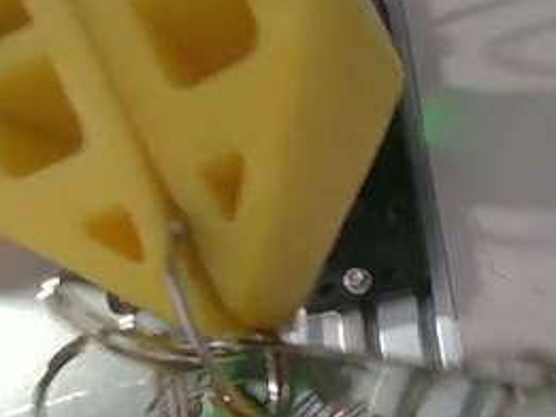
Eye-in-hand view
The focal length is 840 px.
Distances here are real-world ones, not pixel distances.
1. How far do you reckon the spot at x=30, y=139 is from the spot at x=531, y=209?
35.3 cm.
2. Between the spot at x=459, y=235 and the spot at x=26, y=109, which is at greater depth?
The spot at x=459, y=235.
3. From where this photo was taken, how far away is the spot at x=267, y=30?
7.8 cm.
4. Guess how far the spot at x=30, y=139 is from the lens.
9.0 cm.
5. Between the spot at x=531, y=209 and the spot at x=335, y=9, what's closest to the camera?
The spot at x=335, y=9.
